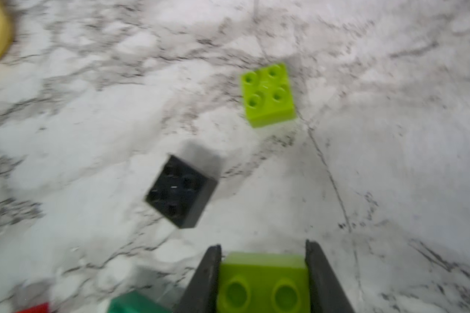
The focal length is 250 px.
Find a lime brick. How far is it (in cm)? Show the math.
Location: (264, 288)
Endpoints: (217, 301), (309, 301)
Span in pixels = 309 - 217 = 92 px
Real span: about 2.8 cm
Depth = focal length * real span / span in pixels = 250 * 2.8 / 92 = 7.6 cm
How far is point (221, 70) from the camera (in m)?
0.197
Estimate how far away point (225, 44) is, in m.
0.205
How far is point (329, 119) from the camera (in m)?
0.165
